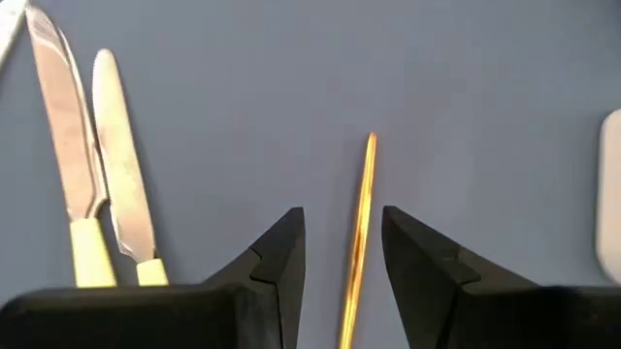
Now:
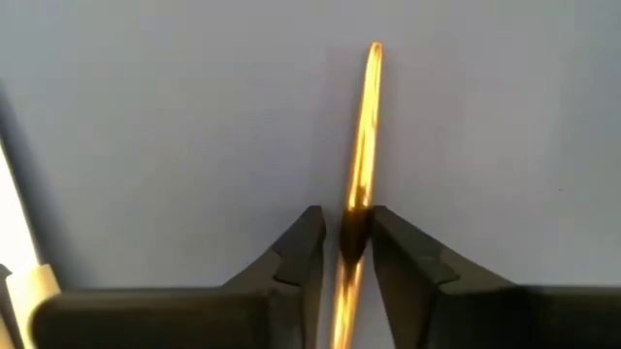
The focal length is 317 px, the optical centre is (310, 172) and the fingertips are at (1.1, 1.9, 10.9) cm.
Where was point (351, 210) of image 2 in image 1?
[353, 250]
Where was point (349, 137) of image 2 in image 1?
[354, 197]
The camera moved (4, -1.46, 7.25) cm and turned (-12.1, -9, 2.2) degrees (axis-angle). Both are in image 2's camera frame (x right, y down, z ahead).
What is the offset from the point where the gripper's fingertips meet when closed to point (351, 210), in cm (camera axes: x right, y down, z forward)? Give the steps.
Same point in image 1: (353, 250)
Lens distortion: small
With the camera's turn undone = (353, 250) rotated by (12.1, 9, -2.2) degrees = (405, 180)
Shift in x = 405 - 351 = 54 px
Pixels from centre = 405 - 310 = 95 px
Depth = (focal length * move right - pixels from centre * move ahead) / shift = (317 * 4 - 95 * 7.25) / 54 = (1268 - 688.75) / 54 = 579.25 / 54 = 10.7 cm
Right of the camera = (x - centre x) * depth / focal length = (351 - 310) * 10.7 / 317 = 1.4 cm
Down from the camera = (y - centre y) * depth / focal length = (210 - 172) * 10.7 / 317 = 1.3 cm
Offset = (right, down, depth) - fingertips = (1.4, 1.3, 10.7) - (1.1, 1.9, 10.9) = (0.3, -0.6, -0.2) cm
Between the fingers? yes
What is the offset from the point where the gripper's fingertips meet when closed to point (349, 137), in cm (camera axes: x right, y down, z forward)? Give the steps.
Same point in image 1: (354, 197)
Lens distortion: small
With the camera's turn undone = (354, 197) rotated by (12.1, 9, -2.2) degrees = (407, 127)
Shift in x = 407 - 349 = 58 px
Pixels from centre = 407 - 310 = 97 px
Depth = (focal length * move right - pixels from centre * move ahead) / shift = (317 * 4 - 97 * 7.25) / 58 = (1268 - 703.25) / 58 = 564.75 / 58 = 9.7 cm
Right of the camera = (x - centre x) * depth / focal length = (349 - 310) * 9.7 / 317 = 1.2 cm
Down from the camera = (y - centre y) * depth / focal length = (137 - 172) * 9.7 / 317 = -1.1 cm
Offset = (right, down, depth) - fingertips = (1.2, -1.1, 9.7) - (1.1, 1.9, 10.9) = (0.1, -3.0, -1.2) cm
Between the fingers? no
